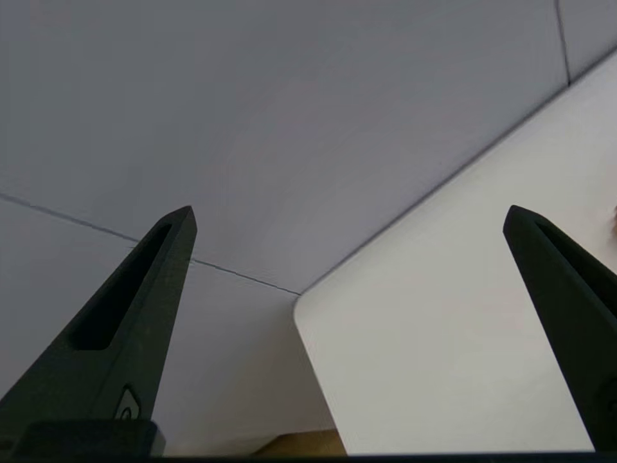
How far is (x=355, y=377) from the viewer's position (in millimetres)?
477

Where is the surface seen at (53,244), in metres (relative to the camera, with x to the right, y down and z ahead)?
(-0.196, 0.010, 0.325)

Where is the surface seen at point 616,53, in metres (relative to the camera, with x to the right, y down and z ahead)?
(0.321, -0.185, 0.417)

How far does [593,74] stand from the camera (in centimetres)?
42.4

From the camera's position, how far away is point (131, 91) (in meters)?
0.266

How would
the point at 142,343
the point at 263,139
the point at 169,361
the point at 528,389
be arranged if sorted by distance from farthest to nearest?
the point at 169,361, the point at 528,389, the point at 263,139, the point at 142,343

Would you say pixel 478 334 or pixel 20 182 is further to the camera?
pixel 478 334

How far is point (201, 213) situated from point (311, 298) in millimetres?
234

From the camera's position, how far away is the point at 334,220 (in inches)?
17.95

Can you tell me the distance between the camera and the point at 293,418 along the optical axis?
88.6 cm

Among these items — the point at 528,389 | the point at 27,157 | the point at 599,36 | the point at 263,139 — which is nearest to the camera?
the point at 27,157

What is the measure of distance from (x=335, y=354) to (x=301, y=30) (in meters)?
0.364

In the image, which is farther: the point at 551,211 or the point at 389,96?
the point at 551,211

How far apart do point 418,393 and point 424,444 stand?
48mm

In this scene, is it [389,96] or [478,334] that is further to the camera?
[478,334]

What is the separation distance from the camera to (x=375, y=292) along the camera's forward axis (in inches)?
19.58

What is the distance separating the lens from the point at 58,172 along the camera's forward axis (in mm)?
286

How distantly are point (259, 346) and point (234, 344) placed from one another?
45mm

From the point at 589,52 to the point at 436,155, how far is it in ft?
0.596

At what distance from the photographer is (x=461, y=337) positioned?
41.9cm

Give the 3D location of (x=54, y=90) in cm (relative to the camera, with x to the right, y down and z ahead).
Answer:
(-14.8, -8.2, 24.7)

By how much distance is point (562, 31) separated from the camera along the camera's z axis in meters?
0.372

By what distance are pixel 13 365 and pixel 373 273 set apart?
1.280 feet
